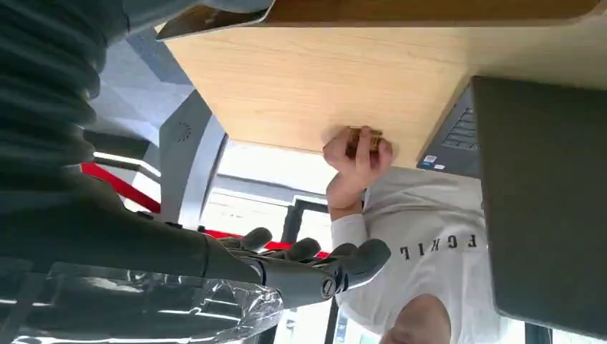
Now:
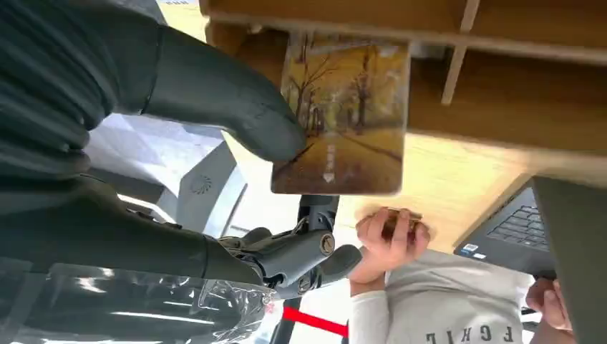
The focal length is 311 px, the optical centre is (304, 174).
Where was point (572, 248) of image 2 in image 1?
[497, 136]
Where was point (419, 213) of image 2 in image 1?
[378, 129]
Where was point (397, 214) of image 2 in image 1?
[359, 132]
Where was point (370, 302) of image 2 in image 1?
[349, 224]
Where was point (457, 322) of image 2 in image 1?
[427, 235]
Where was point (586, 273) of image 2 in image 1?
[504, 155]
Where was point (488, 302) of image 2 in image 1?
[457, 215]
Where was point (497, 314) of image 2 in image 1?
[464, 224]
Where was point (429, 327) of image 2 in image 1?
[403, 242]
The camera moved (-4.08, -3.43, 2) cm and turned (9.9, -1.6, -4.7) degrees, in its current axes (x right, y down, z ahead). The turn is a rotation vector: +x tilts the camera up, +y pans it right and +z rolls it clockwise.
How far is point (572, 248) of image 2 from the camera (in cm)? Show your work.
Same point in image 1: (497, 136)
Lens distortion: small
Without the rotation = (497, 136) rotated by (-9.9, 1.6, 4.7) degrees = (509, 206)
Shift in x = 509 - 572 = -63 px
Pixels from centre = 509 - 304 = 205 px
Depth = (focal length * move right - pixels from centre * move ahead) / shift = (311 * (-4.08) - 205 * 2) / (-63) = (-1268.88 - 410) / (-63) = -1678.88 / (-63) = 26.6 cm
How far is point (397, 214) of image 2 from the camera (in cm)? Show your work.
Same point in image 1: (359, 132)
Lens distortion: small
Without the rotation = (359, 132) rotated by (-9.9, 1.6, 4.7) degrees = (369, 191)
Shift in x = 369 - 397 = -28 px
Pixels from centre = 369 - 304 = 65 px
Depth = (focal length * move right - pixels from centre * move ahead) / shift = (311 * (-4.08) - 65 * 2) / (-28) = (-1268.88 - 130) / (-28) = -1398.88 / (-28) = 50.0 cm
